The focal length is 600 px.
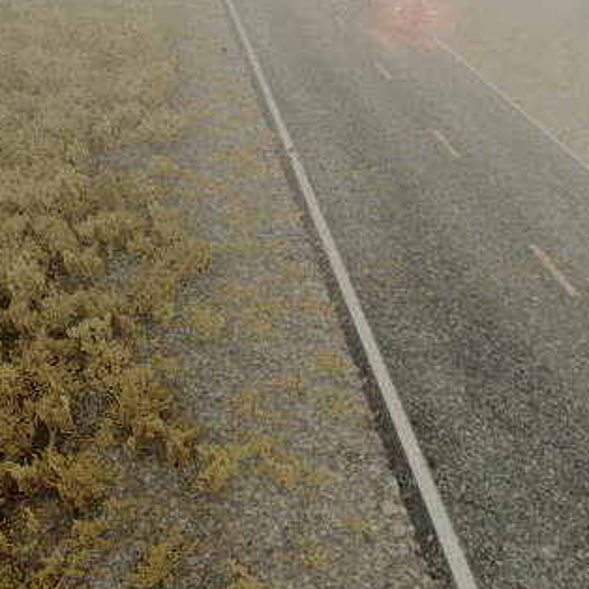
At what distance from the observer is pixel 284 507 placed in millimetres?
5537

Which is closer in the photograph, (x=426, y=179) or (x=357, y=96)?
(x=426, y=179)

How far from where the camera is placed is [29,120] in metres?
11.9

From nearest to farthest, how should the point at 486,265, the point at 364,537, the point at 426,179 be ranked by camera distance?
1. the point at 364,537
2. the point at 486,265
3. the point at 426,179

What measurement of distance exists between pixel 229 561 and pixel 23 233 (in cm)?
649

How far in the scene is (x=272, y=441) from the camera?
6047 millimetres

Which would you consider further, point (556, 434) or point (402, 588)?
point (556, 434)

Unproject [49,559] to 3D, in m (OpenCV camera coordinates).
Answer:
(-2.00, 2.16, 4.51)

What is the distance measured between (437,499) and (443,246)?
5.26 m

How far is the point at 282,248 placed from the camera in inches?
381

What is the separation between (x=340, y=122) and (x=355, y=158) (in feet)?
6.17

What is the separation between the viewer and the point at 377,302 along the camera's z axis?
855cm

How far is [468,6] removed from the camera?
28.2 m

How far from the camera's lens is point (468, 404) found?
701cm

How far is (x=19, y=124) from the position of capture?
1164 cm

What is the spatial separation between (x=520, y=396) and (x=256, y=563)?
3992 mm

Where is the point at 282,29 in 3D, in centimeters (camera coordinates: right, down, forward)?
(-42, -779, 2027)

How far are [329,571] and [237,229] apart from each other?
240 inches

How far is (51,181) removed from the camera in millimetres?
9732

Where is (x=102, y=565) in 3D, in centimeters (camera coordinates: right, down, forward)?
(-164, 230, 470)

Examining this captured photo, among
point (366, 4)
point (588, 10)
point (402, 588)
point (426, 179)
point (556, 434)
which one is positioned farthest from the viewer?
point (588, 10)

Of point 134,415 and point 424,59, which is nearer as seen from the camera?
point 134,415

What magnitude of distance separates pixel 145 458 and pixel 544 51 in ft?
76.0
